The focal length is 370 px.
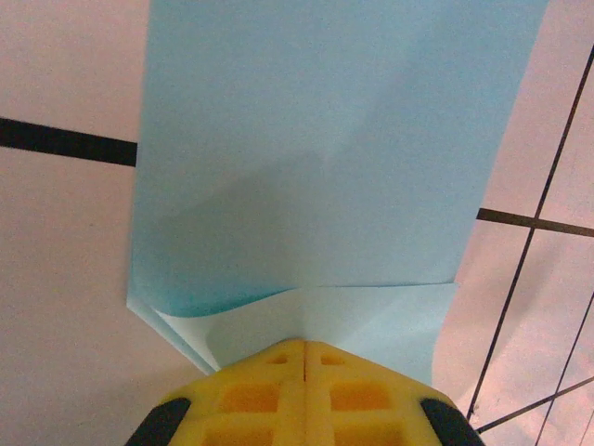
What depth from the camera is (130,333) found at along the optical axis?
69mm

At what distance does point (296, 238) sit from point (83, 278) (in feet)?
0.140

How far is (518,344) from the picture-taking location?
0.552 ft

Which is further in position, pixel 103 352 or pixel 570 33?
pixel 570 33

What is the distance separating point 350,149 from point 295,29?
2.8 centimetres

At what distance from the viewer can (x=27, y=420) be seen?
2.50 inches

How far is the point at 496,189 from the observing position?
122 millimetres

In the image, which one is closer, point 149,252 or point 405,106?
point 149,252

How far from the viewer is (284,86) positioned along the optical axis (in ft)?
0.236

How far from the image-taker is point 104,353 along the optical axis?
0.222 feet

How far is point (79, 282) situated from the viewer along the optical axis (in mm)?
62

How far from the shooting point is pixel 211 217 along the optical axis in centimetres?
7.1

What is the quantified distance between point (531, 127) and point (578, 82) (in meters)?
0.031

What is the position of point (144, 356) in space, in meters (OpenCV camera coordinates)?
(-0.030, 0.026, 0.072)

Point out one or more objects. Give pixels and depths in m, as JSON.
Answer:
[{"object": "tiled table", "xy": [65, 279], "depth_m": 0.061}]

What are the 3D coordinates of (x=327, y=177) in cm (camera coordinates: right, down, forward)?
(0.7, -1.1, 8.4)

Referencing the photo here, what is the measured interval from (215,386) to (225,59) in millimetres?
59

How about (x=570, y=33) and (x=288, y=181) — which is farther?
(x=570, y=33)
